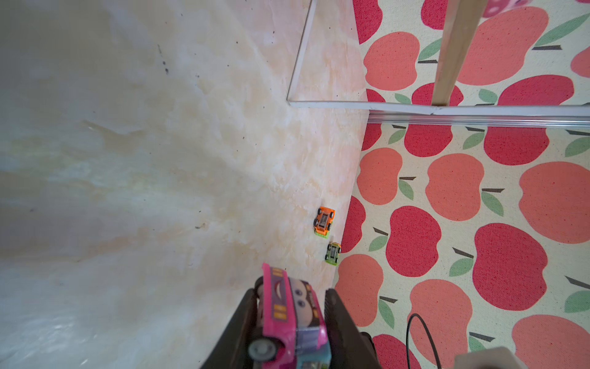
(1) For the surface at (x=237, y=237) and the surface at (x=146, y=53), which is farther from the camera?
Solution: surface at (x=237, y=237)
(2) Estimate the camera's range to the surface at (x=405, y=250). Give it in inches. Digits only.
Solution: 23.5
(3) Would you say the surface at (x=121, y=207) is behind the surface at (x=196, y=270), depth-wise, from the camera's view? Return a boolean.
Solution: false
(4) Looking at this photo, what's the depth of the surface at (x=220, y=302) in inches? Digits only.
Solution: 7.9
